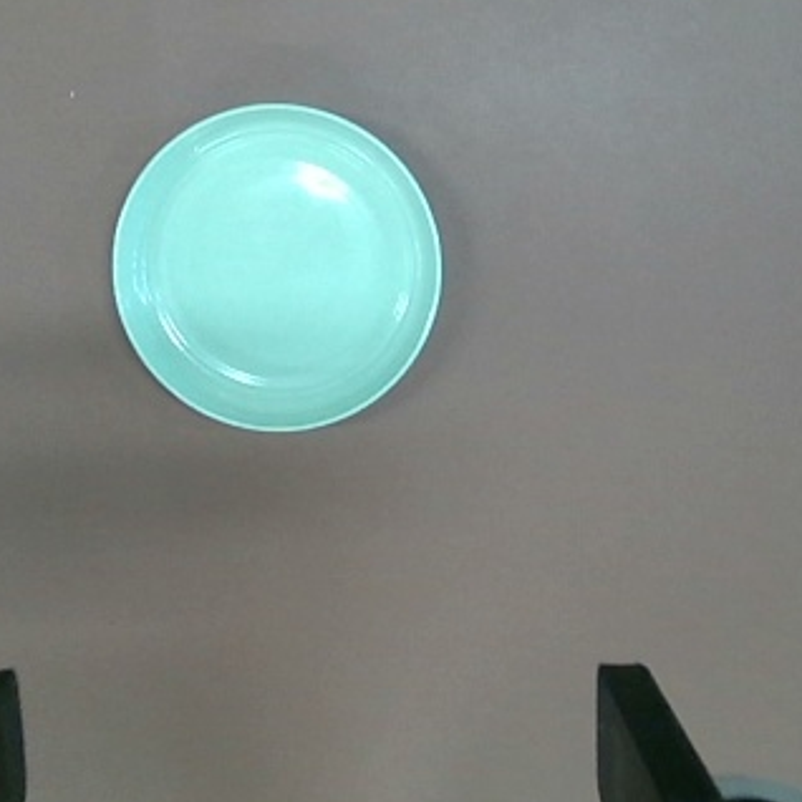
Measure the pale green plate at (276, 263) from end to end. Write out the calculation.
Actual span: about 19.9 cm
Edge pixels: (277, 104), (277, 430)
Span in pixels = 430 - 104 = 326 px
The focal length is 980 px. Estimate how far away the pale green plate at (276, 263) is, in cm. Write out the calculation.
Depth = focal length * actual span / span in pixels = 980 * 19.9 / 326 = 59.8 cm
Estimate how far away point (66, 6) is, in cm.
59.0
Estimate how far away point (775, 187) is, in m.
0.606
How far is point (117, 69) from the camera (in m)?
0.596
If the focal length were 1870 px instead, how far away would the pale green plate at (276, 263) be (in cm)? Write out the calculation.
Depth = focal length * actual span / span in pixels = 1870 * 19.9 / 326 = 114.2 cm
